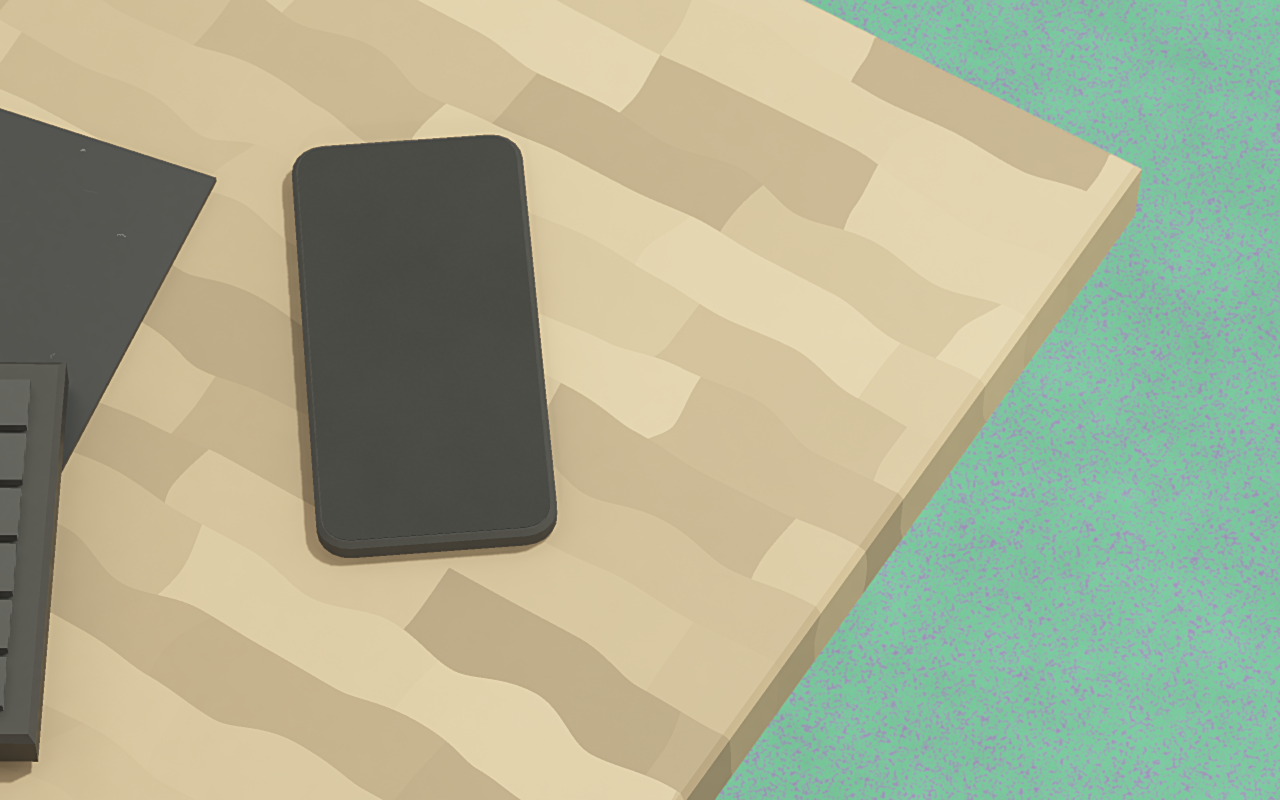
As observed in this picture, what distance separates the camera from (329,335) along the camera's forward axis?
1643 millimetres

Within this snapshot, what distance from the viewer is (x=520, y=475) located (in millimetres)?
1616

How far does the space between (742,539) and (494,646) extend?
81mm

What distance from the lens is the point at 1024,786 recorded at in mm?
2559

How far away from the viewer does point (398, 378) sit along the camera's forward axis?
1635mm

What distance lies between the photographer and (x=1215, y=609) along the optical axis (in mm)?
2613

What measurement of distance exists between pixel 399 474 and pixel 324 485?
0.022m

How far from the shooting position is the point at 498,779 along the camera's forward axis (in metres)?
1.568

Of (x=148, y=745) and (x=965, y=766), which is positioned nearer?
(x=148, y=745)

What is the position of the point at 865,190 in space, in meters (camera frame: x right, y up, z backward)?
(0.069, 0.064, -1.684)

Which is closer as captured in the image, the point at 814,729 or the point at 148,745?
the point at 148,745

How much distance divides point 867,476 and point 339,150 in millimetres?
194

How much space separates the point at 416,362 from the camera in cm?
163.8

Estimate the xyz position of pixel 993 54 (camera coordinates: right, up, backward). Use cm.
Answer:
(17.9, 17.5, -279.6)

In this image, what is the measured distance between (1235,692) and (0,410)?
1.087m

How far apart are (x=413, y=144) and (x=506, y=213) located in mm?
39

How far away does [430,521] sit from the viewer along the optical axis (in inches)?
63.26

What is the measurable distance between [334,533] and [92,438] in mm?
83

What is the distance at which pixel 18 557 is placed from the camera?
62.59 inches

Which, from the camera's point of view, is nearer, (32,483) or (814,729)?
(32,483)

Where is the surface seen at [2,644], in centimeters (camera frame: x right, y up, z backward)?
(-18.1, -6.9, -157.0)
